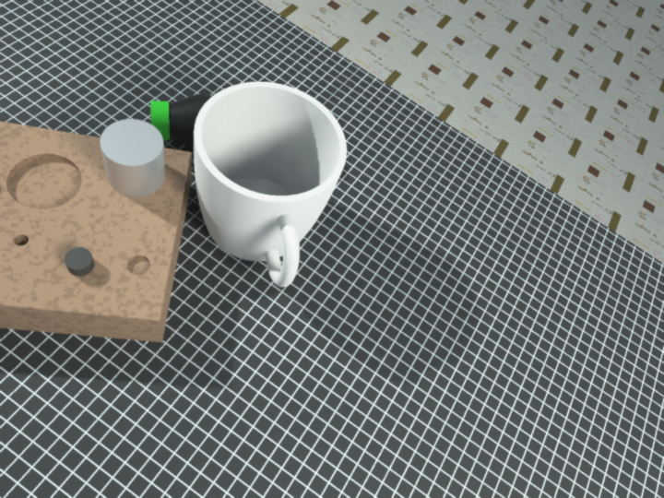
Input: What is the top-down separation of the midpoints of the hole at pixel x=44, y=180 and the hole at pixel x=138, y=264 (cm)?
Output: 8.7
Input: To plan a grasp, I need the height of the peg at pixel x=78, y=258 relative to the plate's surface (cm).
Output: 0.9
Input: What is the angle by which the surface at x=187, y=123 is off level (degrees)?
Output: 49
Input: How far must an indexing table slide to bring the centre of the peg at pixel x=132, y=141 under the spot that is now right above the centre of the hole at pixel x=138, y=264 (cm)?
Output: 7.1
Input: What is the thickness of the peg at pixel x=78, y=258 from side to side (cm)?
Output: 1.5
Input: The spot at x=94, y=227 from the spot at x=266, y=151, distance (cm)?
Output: 14.1
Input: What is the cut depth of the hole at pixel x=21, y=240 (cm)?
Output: 0.8
